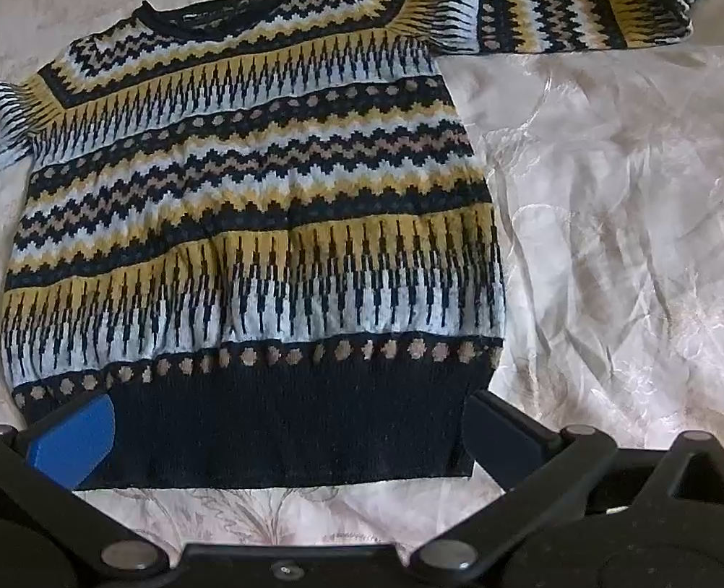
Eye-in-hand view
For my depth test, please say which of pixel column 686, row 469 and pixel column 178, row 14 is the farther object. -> pixel column 178, row 14
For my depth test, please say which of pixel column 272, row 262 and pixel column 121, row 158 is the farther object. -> pixel column 121, row 158
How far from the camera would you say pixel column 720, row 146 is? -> around 34.8 centimeters
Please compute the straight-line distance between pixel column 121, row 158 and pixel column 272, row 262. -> around 18.5 centimeters
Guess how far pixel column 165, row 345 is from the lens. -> around 33.6 centimeters
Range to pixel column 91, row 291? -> around 36.4 centimeters
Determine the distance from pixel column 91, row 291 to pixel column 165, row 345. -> around 8.5 centimeters
